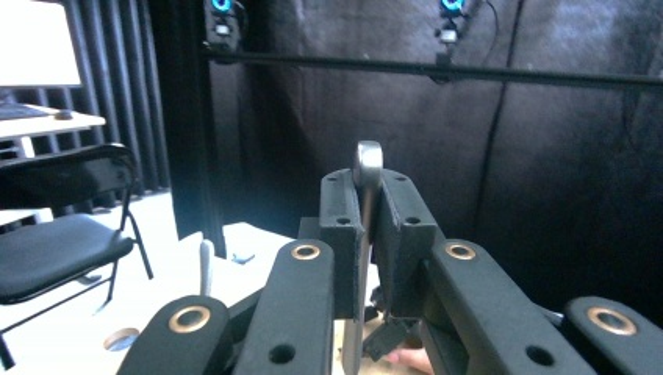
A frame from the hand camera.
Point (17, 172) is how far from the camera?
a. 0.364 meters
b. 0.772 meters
b
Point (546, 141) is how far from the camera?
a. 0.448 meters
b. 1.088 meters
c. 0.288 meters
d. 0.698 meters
b
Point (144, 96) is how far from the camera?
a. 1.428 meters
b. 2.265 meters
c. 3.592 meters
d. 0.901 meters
b
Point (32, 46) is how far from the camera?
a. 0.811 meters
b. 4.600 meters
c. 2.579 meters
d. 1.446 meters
d
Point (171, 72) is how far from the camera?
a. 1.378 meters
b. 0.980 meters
a
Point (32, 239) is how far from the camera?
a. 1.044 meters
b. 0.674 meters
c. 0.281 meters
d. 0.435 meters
a
